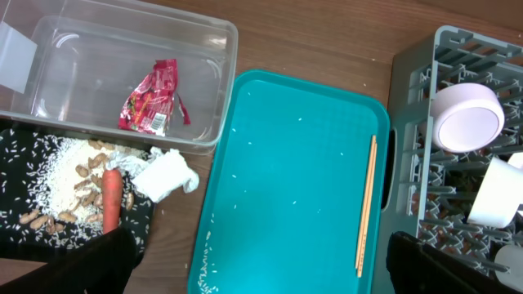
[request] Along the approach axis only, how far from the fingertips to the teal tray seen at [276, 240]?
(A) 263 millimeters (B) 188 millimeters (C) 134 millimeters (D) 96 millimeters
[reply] A
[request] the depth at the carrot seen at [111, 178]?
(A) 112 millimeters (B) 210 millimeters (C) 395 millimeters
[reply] C
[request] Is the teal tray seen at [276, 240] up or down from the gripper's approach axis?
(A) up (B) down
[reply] B
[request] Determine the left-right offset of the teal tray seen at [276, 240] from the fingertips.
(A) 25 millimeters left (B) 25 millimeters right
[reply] B
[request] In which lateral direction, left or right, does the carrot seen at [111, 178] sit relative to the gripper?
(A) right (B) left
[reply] B
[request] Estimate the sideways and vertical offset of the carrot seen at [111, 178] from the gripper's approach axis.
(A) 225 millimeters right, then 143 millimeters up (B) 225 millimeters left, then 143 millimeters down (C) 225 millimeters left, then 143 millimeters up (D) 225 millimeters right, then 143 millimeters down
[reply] B
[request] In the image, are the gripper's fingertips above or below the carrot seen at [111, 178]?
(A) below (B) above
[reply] A
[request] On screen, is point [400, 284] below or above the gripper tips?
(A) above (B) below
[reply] B
